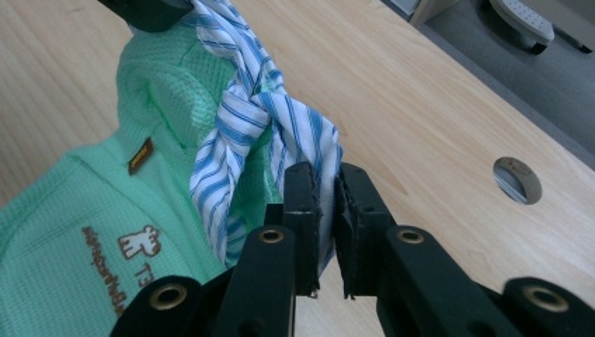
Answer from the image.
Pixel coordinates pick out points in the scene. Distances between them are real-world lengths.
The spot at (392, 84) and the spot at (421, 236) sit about 10.6 inches from each other.
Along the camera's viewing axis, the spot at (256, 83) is 4.0 inches out.
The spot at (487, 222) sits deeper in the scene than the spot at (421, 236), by 7.3 inches.
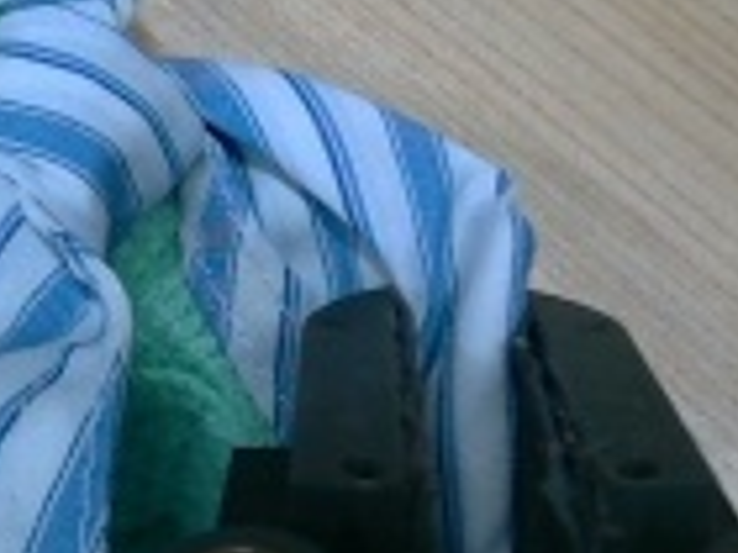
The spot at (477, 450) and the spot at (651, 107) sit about 2.0 inches from each other.
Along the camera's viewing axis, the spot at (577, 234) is 4.6 inches out.
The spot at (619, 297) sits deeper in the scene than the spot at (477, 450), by 1.1 inches.
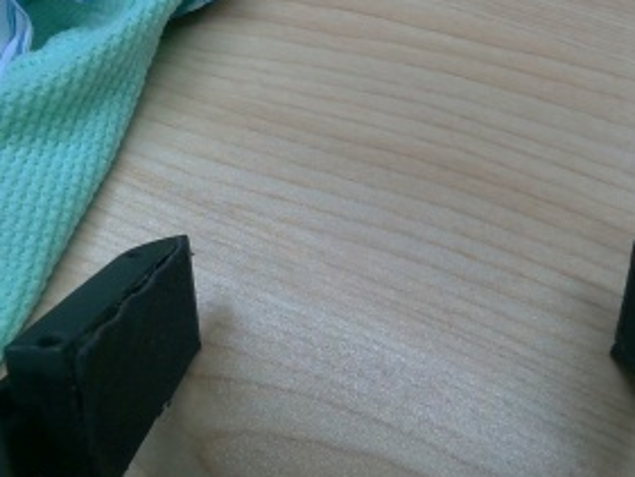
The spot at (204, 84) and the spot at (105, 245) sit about 2.0 inches from each other.
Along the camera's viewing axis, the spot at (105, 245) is 4.4 inches out.
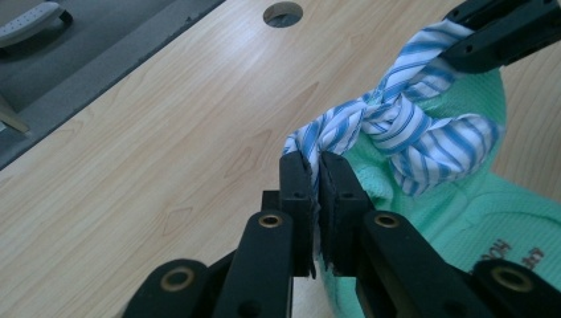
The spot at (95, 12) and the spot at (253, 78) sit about 56.1 inches from each other.
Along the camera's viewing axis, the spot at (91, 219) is 9.9 inches out.
